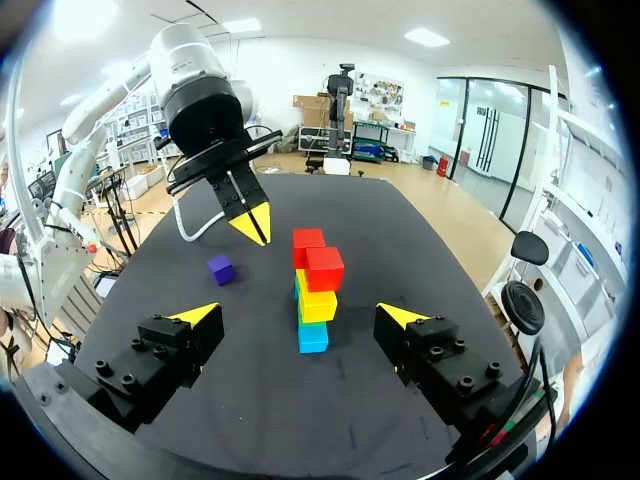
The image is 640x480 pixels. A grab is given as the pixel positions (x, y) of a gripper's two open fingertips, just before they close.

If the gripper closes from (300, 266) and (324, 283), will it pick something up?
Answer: No

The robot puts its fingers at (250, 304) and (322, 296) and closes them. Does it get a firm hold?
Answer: No

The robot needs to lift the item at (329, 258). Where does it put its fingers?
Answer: [[282, 277], [345, 270]]

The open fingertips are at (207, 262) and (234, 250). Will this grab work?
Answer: No

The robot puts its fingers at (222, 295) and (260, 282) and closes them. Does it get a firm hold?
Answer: No

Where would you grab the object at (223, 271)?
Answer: [[206, 280], [236, 266]]

